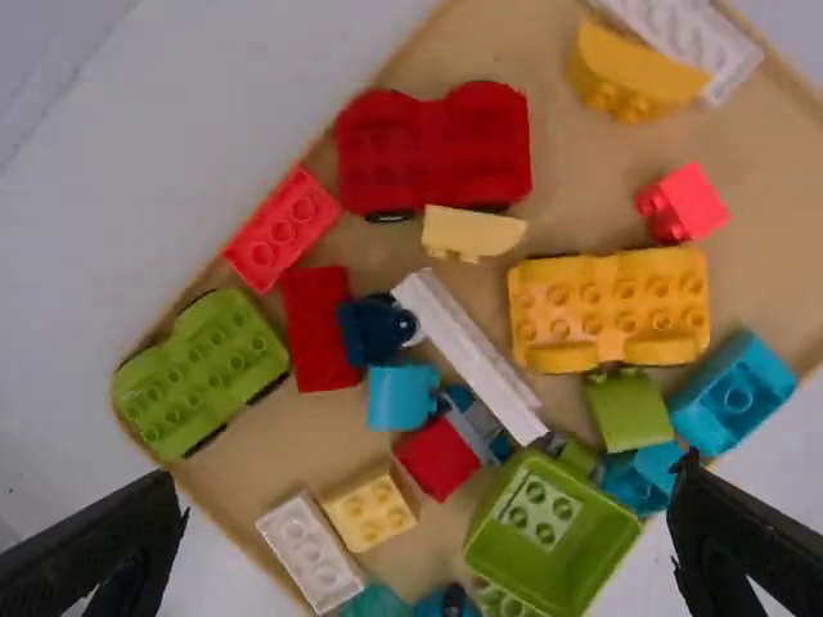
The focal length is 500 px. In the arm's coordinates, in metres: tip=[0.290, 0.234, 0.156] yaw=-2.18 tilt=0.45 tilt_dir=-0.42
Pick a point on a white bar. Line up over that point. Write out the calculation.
White bar: pixel (468, 356)
Where the gripper would land: (454, 372)
Offset right in the picture ~ 0.008 m
Offset up in the picture ~ 0.013 m
Picture right, in the arm's axes = (cos(yaw), sin(yaw)) = (cos(-2.18), sin(-2.18)) = (-0.572, -0.820)
Picture up, in the arm's axes = (-sin(yaw), cos(yaw)) = (0.820, -0.572)
Move = offset right * picture right + offset up * picture up = 0.008 * (-0.572, -0.820) + 0.013 * (0.820, -0.572) = (0.006, -0.014) m
Target = tip + move = (0.290, 0.234) + (0.006, -0.014) = (0.296, 0.220) m
Length of the move = sqrt(0.006**2 + (-0.014)**2) = 0.015 m
Lined up to begin with (within 0.02 m)? 0.015 < 0.02, so yes
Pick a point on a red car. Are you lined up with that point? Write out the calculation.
Red car: pixel (435, 147)
Where the gripper would land: (454, 372)
Offset right in the picture ~ -0.008 m
Offset up in the picture ~ 0.113 m
Picture right, in the arm's axes = (cos(yaw), sin(yaw)) = (cos(-2.18), sin(-2.18)) = (-0.572, -0.820)
Picture up, in the arm's axes = (-sin(yaw), cos(yaw)) = (0.820, -0.572)
Move = offset right * picture right + offset up * picture up = -0.008 * (-0.572, -0.820) + 0.113 * (0.820, -0.572) = (0.097, -0.058) m
Target = tip + move = (0.290, 0.234) + (0.097, -0.058) = (0.387, 0.176) m
Length of the move = sqrt(0.097**2 + (-0.058)**2) = 0.113 m
Lined up (within 0.02 m)? 0.113 >= 0.02, so no
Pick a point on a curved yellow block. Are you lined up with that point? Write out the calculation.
Curved yellow block: pixel (630, 71)
Where the gripper would land: (454, 372)
Offset right in the picture ~ 0.083 m
Offset up in the picture ~ 0.145 m
Picture right, in the arm's axes = (cos(yaw), sin(yaw)) = (cos(-2.18), sin(-2.18)) = (-0.572, -0.820)
Picture up, in the arm's axes = (-sin(yaw), cos(yaw)) = (0.820, -0.572)
Move = offset right * picture right + offset up * picture up = 0.083 * (-0.572, -0.820) + 0.145 * (0.820, -0.572) = (0.071, -0.151) m
Target = tip + move = (0.290, 0.234) + (0.071, -0.151) = (0.361, 0.083) m
Length of the move = sqrt(0.071**2 + (-0.151)**2) = 0.167 m
Lined up (within 0.02 m)? 0.167 >= 0.02, so no
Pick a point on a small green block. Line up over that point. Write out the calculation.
Small green block: pixel (630, 409)
Where the gripper would land: (454, 372)
Offset right in the picture ~ 0.089 m
Offset up in the picture ~ -0.015 m
Picture right, in the arm's axes = (cos(yaw), sin(yaw)) = (cos(-2.18), sin(-2.18)) = (-0.572, -0.820)
Picture up, in the arm's axes = (-sin(yaw), cos(yaw)) = (0.820, -0.572)
Move = offset right * picture right + offset up * picture up = 0.089 * (-0.572, -0.820) + (-0.015) * (0.820, -0.572) = (-0.063, -0.064) m
Target = tip + move = (0.290, 0.234) + (-0.063, -0.064) = (0.227, 0.170) m
Length of the move = sqrt((-0.063)**2 + (-0.064)**2) = 0.090 m
Lined up to begin with (within 0.02 m)? 0.090 >= 0.02, so no
